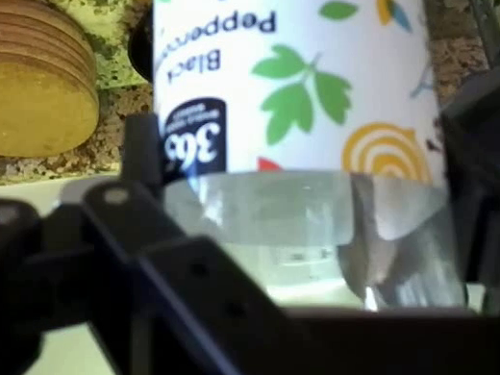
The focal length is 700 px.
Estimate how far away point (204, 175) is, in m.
0.132
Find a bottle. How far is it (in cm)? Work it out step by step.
Position in the image: (290, 36)
Edges: (152, 82), (427, 46)
Size in the image = √((427 − 152)² + (82 − 46)²) = 277 px
Real size ≈ 5.8 cm
Depth = focal length × real size ÷ size in the image = 700 × 5.8 ÷ 277 = 14.7 cm
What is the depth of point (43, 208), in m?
0.783
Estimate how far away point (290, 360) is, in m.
0.076
